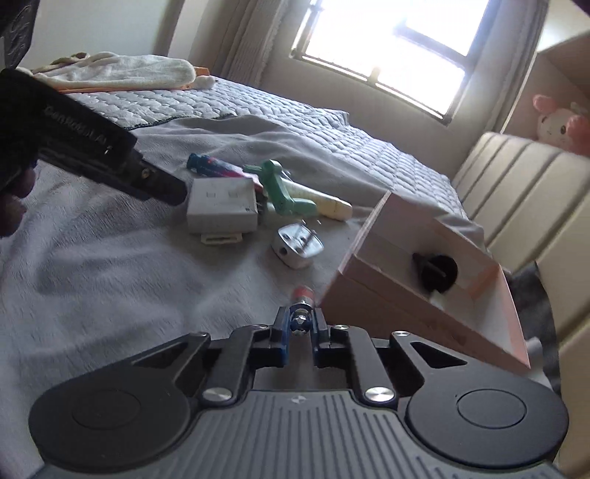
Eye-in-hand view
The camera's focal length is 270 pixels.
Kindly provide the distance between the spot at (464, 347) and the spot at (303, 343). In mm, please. About 127 millimetres.
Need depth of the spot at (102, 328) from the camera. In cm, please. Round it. About 14 centimetres.
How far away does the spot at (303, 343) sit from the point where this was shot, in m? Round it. About 0.20 metres.
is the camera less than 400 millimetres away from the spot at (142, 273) Yes.
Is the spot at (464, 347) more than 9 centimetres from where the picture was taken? Yes.
